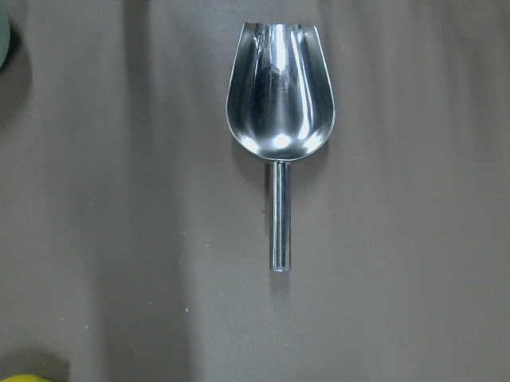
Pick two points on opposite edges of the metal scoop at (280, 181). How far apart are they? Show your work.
True span ≈ 22.9 cm
Opposite edges: (280, 24), (280, 270)
Span in the image = 270 − 24 = 246 px
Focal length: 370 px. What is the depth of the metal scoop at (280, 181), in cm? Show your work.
Depth = focal length × true span ÷ span in the image = 370 × 22.9 ÷ 246 = 34.4 cm
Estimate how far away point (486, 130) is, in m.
0.371
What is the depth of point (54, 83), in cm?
35.6
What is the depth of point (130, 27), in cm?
35.9
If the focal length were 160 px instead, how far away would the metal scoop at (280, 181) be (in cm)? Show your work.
Depth = focal length × true span ÷ span in the image = 160 × 22.9 ÷ 246 = 14.9 cm
